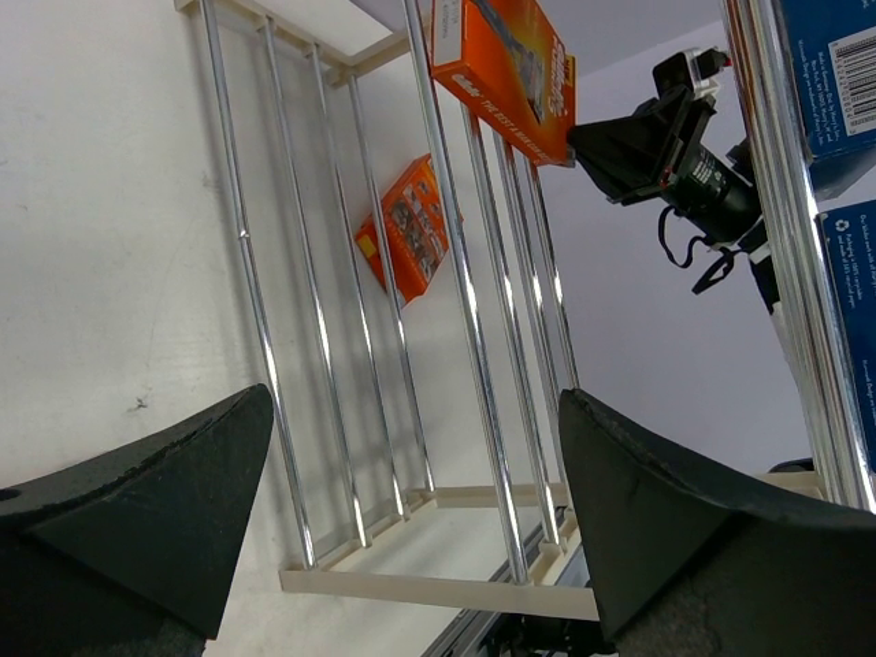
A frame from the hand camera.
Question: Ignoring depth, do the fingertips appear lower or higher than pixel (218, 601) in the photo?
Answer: higher

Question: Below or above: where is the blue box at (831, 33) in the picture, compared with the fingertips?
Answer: above

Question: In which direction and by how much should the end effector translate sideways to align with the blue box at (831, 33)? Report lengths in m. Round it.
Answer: right 0.16

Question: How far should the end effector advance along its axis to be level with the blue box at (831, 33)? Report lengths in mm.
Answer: 148

